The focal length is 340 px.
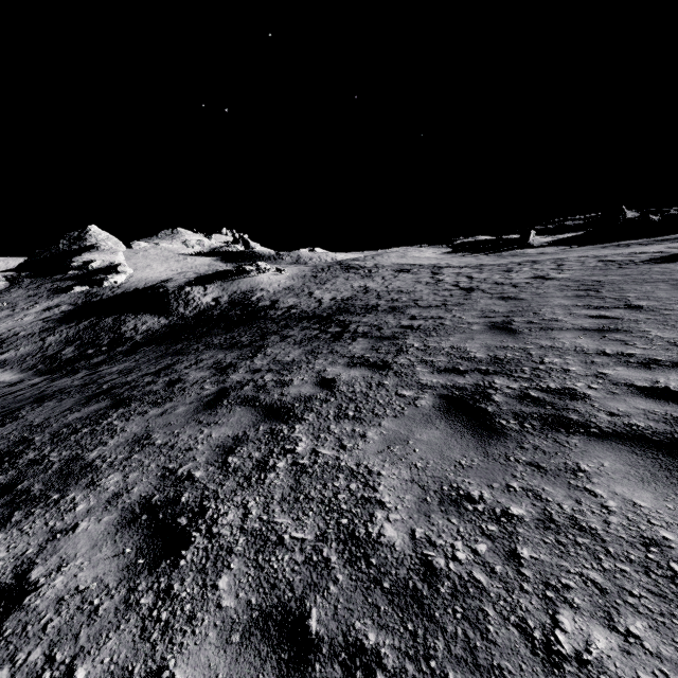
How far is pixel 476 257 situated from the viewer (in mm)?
41688

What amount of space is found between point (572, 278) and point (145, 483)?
1508 cm

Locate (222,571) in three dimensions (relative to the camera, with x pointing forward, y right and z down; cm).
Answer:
(220, -75, 151)

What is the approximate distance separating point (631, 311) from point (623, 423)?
5.33 m

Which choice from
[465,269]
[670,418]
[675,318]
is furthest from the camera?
[465,269]

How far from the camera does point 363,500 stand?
2.63m

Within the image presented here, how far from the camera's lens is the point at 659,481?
234cm

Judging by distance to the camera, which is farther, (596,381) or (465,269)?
(465,269)

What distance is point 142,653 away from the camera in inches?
69.4

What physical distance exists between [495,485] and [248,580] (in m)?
1.84

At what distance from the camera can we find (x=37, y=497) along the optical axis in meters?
3.55

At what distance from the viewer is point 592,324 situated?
649 cm

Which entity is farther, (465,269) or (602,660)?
(465,269)

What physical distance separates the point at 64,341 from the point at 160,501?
28531 millimetres

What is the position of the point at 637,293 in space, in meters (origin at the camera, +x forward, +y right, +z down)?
(8.73, 7.68, -1.16)

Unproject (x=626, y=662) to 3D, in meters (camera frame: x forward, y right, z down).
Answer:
(1.40, 1.19, 1.34)

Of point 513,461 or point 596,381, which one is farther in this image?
point 596,381

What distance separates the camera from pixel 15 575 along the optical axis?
2.46 m

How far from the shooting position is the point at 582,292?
9906 mm

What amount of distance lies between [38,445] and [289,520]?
502 cm

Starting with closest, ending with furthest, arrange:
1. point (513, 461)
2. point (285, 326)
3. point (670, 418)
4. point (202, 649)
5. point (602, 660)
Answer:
point (602, 660) < point (202, 649) < point (513, 461) < point (670, 418) < point (285, 326)

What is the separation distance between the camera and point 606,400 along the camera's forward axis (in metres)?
3.54

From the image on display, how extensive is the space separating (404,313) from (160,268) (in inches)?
2277
